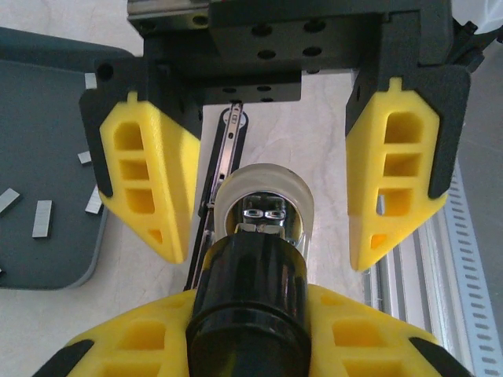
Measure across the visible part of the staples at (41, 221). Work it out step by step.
Actual size ≈ 3.6 cm
Endpoints: (39, 237), (45, 200)
Size in pixels = sqrt((45 - 39)^2 + (237 - 200)^2) = 37 px
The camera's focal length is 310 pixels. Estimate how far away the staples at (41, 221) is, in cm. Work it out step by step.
Depth = focal length * actual size / size in pixels = 310 * 3.6 / 37 = 30.2 cm
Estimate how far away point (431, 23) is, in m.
0.08
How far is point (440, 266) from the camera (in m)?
0.36
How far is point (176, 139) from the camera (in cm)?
12.2
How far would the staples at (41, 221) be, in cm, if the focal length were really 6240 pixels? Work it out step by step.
Depth = focal length * actual size / size in pixels = 6240 * 3.6 / 37 = 607.1 cm
